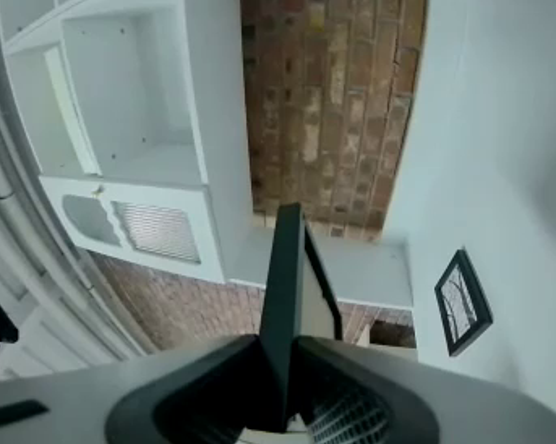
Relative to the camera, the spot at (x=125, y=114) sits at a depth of 60 cm.
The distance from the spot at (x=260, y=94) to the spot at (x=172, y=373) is 72 cm.
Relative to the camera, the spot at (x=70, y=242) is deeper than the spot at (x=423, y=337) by 87 cm.
